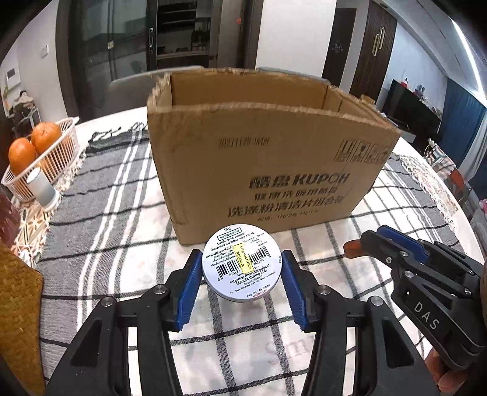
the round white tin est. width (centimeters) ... 4.7
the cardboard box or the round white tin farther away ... cardboard box
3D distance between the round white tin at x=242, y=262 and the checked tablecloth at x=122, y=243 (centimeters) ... 16.7
